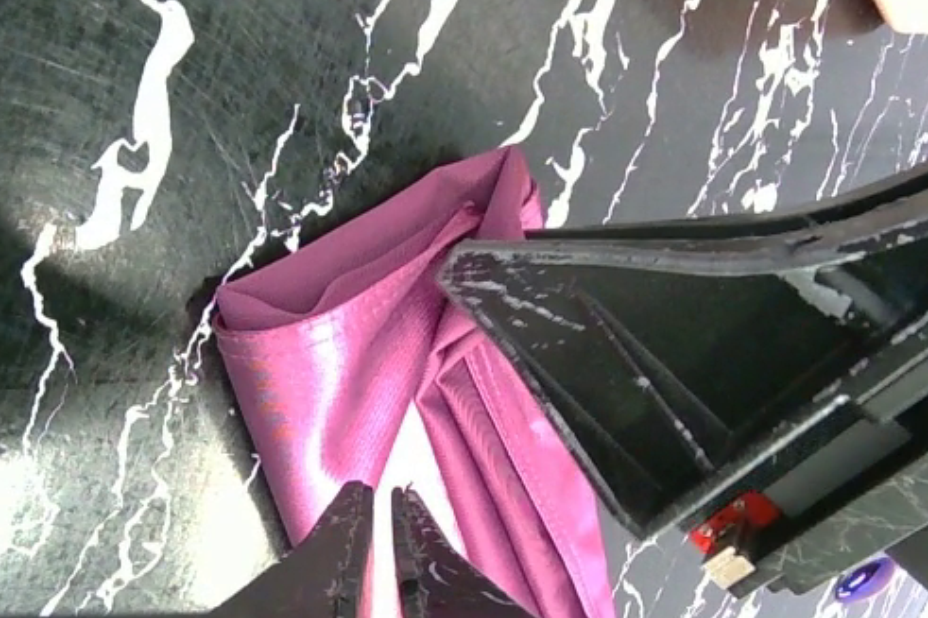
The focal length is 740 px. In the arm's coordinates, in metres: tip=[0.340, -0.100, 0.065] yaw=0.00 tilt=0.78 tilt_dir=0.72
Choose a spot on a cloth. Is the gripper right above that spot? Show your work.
Cloth: pixel (348, 354)
Where the gripper would land: (352, 481)
Offset right in the image ~ 0.001 m
Offset up in the image ~ 0.027 m
Image right, in the arm's axes = (cos(yaw), sin(yaw)) = (cos(0.00), sin(0.00)) = (1.000, 0.000)
Image up, in the arm's axes = (-sin(yaw), cos(yaw)) = (0.000, 1.000)
Move = offset right * image right + offset up * image up = 0.001 * (1.000, 0.000) + 0.027 * (0.000, 1.000) = (0.001, 0.027) m
New position = tip + move = (0.340, -0.100) + (0.001, 0.027) = (0.341, -0.073) m
Distance to move = sqrt(0.001**2 + 0.027**2) = 0.027 m
Lined up (within 0.02 m)? 0.027 >= 0.02, so no
